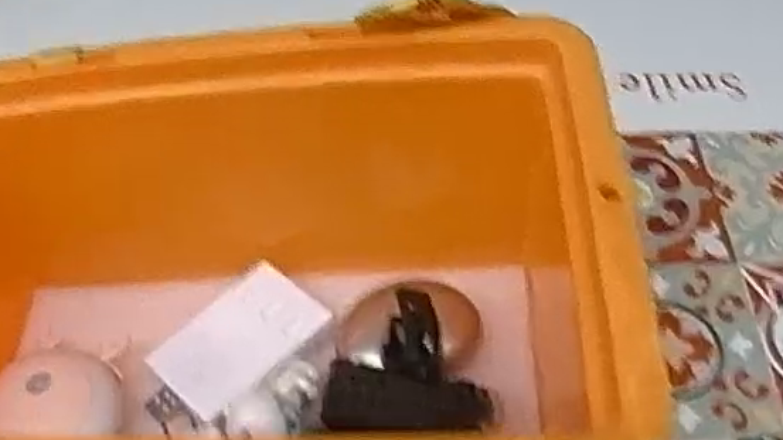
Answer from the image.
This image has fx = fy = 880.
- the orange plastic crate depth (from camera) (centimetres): 36
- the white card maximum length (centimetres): 7
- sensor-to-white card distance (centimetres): 39
